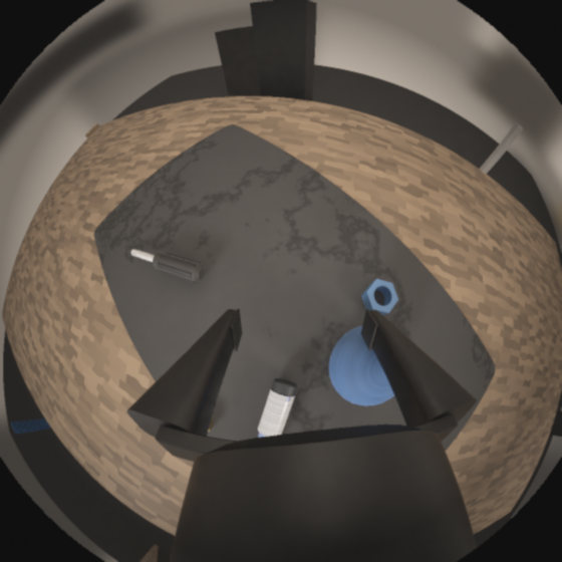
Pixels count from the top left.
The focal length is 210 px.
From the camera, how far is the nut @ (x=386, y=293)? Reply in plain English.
From where the picture was taken, the nut @ (x=386, y=293) is about 160 millimetres away.

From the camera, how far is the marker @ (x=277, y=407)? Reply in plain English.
From where the picture was taken, the marker @ (x=277, y=407) is about 127 millimetres away.

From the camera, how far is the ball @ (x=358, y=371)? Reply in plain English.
From where the picture was taken, the ball @ (x=358, y=371) is about 102 millimetres away.

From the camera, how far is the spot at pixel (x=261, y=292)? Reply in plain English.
From where the picture was taken, the spot at pixel (x=261, y=292) is about 171 millimetres away.

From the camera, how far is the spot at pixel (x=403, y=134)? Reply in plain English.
From where the picture was taken, the spot at pixel (x=403, y=134) is about 240 millimetres away.

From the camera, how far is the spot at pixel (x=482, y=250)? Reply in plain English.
From where the picture was taken, the spot at pixel (x=482, y=250) is about 177 millimetres away.

